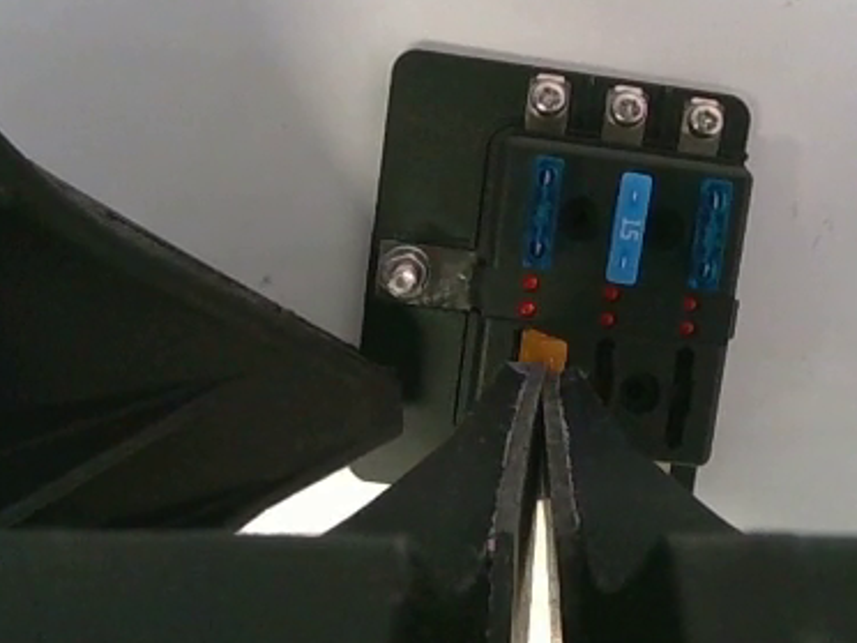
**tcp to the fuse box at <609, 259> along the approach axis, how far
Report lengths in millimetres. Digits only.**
28

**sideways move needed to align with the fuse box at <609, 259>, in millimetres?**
15 to the right

